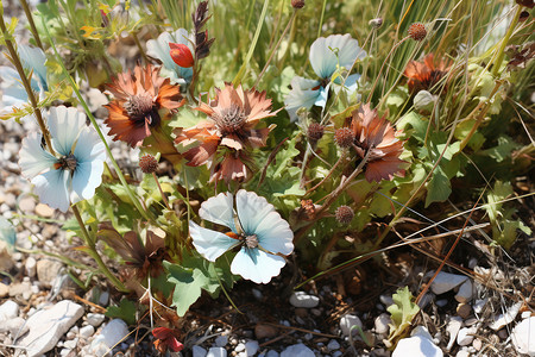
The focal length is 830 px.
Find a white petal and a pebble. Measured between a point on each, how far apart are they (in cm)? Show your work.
White petal: pixel (329, 57), depth ~ 45.0 cm
Pebble: pixel (505, 317), depth ~ 44.5 cm
Gap across the image ~ 16.8 cm
Depth gap = 45.0 - 44.5 = 0.5 cm
Total distance = sqrt(gap across the image**2 + depth gap**2) = sqrt(16.8**2 + 0.5**2) = 16.8 cm
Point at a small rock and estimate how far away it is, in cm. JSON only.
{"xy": [446, 282], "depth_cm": 45.8}
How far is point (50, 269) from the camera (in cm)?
49.0
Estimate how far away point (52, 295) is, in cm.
48.1
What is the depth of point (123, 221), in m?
0.46
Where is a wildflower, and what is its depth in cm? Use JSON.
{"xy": [67, 162], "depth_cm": 40.6}
